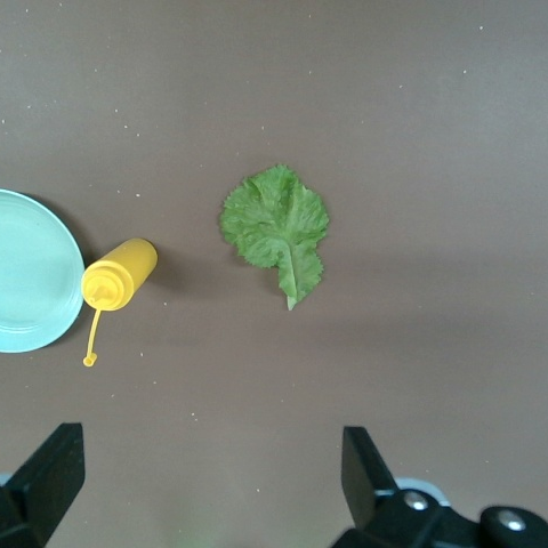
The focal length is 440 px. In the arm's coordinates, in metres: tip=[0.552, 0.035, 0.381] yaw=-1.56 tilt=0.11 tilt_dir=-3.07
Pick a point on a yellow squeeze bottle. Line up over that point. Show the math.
Yellow squeeze bottle: at (112, 280)
Going straight down, the gripper lands at: (231, 255)
Offset right in the picture: about -0.102 m
Offset up in the picture: about 0.007 m, ignoring height (the point only appears below the landing spot because of the viewpoint)
Picture right, in the arm's axes = (cos(yaw), sin(yaw)) = (cos(-1.56), sin(-1.56)) = (0.011, -1.000)
Picture up, in the arm's axes = (-sin(yaw), cos(yaw)) = (1.000, 0.011)
Move = offset right * picture right + offset up * picture up = -0.102 * (0.011, -1.000) + 0.007 * (1.000, 0.011) = (0.006, 0.102) m
Target = tip + move = (0.552, 0.035) + (0.006, 0.102) = (0.558, 0.137) m
Distance to move = sqrt(0.006^2 + 0.102^2) = 0.102 m
Lined up before moving (within 0.02 m)? 0.102 >= 0.02, so no
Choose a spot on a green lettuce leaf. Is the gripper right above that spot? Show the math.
Green lettuce leaf: at (274, 219)
Going straight down, the gripper lands at: (231, 255)
Offset right in the picture: about 0.051 m
Offset up in the picture: about 0.043 m
Picture right, in the arm's axes = (cos(yaw), sin(yaw)) = (cos(-1.56), sin(-1.56)) = (0.011, -1.000)
Picture up, in the arm's axes = (-sin(yaw), cos(yaw)) = (1.000, 0.011)
Move = offset right * picture right + offset up * picture up = 0.051 * (0.011, -1.000) + 0.043 * (1.000, 0.011) = (0.044, -0.051) m
Target = tip + move = (0.552, 0.035) + (0.044, -0.051) = (0.596, -0.016) m
Distance to move = sqrt(0.044^2 + (-0.051)^2) = 0.067 m
Lined up (within 0.02 m)? 0.067 >= 0.02, so no
